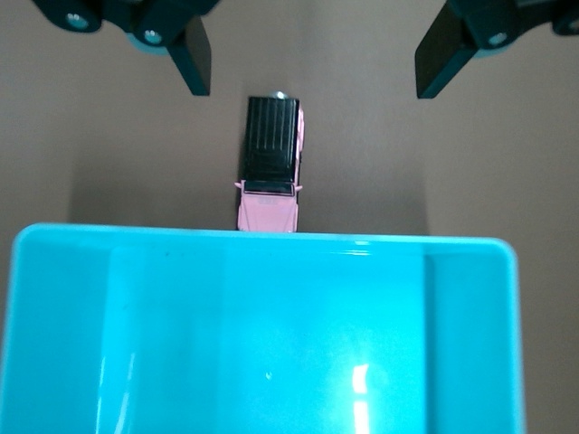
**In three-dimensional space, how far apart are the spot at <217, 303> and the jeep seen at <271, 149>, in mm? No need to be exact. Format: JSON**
{"value_mm": 143}

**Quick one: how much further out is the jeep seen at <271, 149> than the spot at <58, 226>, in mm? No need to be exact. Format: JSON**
{"value_mm": 80}

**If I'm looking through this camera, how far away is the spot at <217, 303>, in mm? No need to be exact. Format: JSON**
{"value_mm": 306}

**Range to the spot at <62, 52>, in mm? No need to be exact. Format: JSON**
{"value_mm": 328}

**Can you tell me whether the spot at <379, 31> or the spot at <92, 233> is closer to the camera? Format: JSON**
{"value": "spot at <92, 233>"}

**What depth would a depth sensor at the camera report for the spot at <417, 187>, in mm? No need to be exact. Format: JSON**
{"value_mm": 316}

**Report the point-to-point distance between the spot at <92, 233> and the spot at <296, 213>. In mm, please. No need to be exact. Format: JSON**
{"value_mm": 159}

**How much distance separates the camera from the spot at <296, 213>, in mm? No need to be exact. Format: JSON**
{"value_mm": 308}

